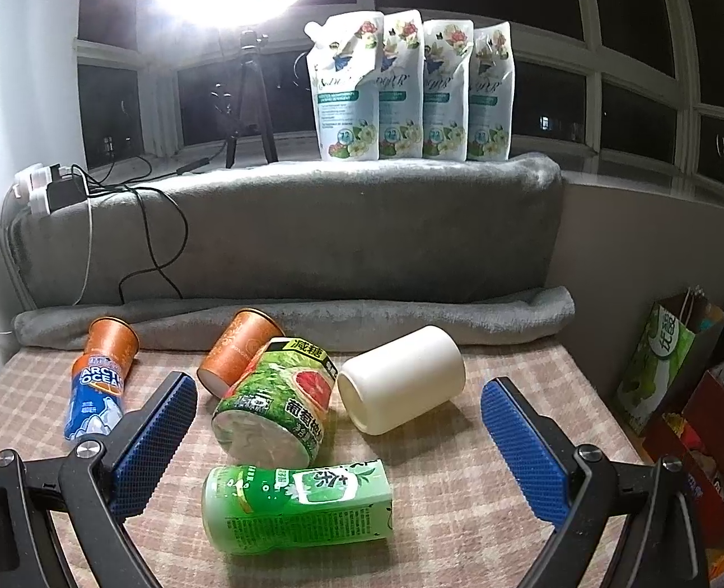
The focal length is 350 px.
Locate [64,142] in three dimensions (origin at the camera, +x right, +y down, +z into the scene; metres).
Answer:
(-0.643, -0.326, 0.486)

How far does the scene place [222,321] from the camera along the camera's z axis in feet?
1.249

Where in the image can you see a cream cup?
(402,381)

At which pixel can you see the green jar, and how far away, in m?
[279, 405], 0.224 m

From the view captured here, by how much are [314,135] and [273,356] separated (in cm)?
97.3

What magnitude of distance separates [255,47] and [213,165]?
0.187 metres

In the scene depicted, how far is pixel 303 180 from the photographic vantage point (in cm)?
35.6

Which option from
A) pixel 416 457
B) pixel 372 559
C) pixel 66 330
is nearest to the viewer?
pixel 372 559

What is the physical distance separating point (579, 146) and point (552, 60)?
0.350 metres

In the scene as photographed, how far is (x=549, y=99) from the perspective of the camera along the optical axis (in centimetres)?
99.7

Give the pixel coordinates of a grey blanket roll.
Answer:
(279,315)

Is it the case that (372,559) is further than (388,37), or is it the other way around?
(388,37)

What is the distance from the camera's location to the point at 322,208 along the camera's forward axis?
368 mm

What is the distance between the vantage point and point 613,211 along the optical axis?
0.386 m

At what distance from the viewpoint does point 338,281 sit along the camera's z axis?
1.344ft

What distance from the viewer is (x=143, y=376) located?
0.348 meters

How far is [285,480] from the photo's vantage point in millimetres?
192

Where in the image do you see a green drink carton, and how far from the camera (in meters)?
[298,506], 0.177 meters

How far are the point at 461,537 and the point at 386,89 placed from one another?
0.509m

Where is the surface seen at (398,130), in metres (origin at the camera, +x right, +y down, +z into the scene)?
(0.055, -0.230, 0.447)

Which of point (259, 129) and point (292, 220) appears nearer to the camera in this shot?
point (292, 220)
